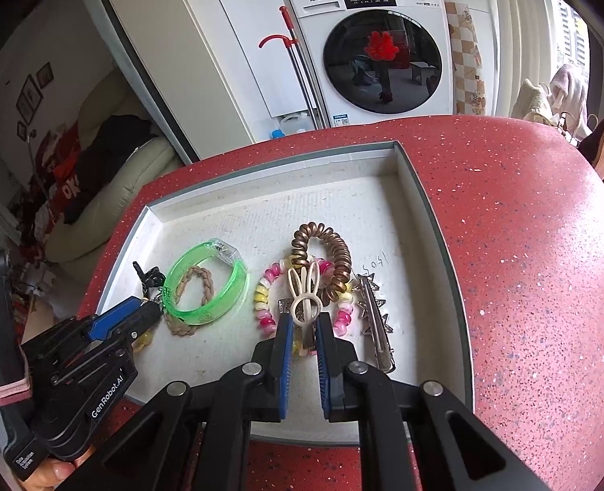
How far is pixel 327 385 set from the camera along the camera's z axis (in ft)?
0.227

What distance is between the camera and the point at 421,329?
0.125 meters

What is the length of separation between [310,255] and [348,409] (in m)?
0.114

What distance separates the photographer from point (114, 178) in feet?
2.397

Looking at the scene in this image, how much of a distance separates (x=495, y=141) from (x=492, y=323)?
0.230 metres

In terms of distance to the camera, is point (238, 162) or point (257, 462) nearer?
point (257, 462)

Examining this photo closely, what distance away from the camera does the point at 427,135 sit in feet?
0.799

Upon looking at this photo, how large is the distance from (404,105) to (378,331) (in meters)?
1.104

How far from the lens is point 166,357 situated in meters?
0.161

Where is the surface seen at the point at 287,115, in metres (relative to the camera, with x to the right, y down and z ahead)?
(-0.070, -0.632, 1.081)

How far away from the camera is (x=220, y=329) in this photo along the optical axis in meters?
0.163

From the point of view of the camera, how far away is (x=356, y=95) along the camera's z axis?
90.5cm

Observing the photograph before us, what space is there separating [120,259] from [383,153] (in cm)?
28.6

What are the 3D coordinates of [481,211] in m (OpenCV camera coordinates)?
(0.149, -0.031, 0.164)

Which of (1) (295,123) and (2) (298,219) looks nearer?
(2) (298,219)

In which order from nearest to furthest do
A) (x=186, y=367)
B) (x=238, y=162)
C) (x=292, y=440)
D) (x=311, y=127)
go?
1. (x=292, y=440)
2. (x=186, y=367)
3. (x=238, y=162)
4. (x=311, y=127)

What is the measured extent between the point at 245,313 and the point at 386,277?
10.0 centimetres

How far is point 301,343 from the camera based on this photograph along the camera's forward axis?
135 mm

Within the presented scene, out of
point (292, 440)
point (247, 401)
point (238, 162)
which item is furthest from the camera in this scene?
point (238, 162)

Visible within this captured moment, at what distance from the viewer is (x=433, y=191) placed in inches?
7.50

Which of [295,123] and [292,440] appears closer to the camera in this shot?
[292,440]

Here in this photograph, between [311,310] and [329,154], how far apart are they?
0.454ft

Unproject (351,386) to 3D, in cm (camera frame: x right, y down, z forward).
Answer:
(1.6, 4.5, 6.8)
